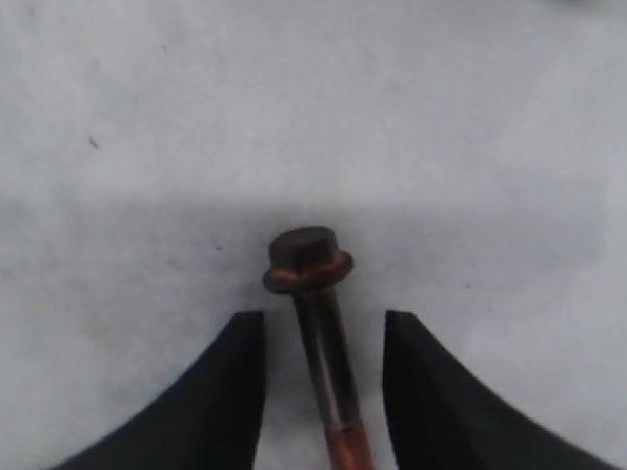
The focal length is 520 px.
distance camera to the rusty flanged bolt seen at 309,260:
11.0 cm.
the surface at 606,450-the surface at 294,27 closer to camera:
The surface at 294,27.
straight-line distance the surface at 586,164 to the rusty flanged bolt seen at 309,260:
8.6 cm.
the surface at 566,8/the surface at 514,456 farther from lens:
The surface at 566,8.
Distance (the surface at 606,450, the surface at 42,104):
17.4 cm.
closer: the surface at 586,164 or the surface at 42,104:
The surface at 42,104.
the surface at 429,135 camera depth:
12.9 cm.
